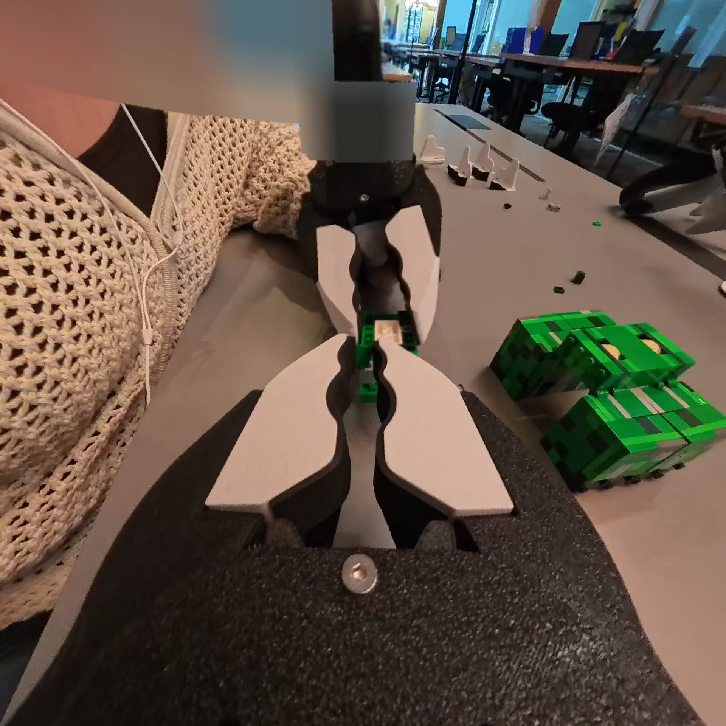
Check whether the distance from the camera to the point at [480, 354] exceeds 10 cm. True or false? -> True
